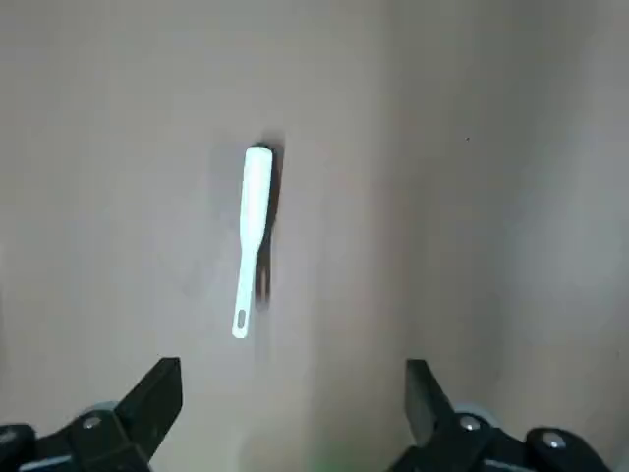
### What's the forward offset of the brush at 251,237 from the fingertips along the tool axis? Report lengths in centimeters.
41.4 centimeters

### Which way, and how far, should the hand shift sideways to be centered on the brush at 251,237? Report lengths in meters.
Left by 0.096 meters

